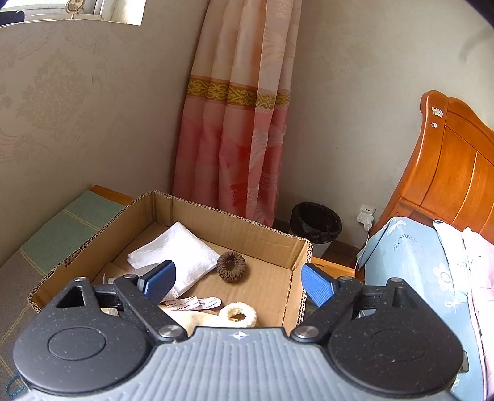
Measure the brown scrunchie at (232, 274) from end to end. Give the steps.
Real span ≈ 4.3 cm
Edge pixels: (224, 252), (238, 280)
Span in pixels = √((238 − 224)² + (280 − 252)²) = 31 px
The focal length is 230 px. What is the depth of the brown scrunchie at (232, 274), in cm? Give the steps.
Depth = focal length × real span / span in pixels = 230 × 4.3 / 31 = 31.9 cm
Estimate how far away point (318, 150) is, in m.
1.010
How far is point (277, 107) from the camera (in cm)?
73.1
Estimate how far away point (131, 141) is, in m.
0.519
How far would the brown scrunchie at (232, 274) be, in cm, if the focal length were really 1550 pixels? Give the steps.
Depth = focal length × real span / span in pixels = 1550 × 4.3 / 31 = 215.0 cm
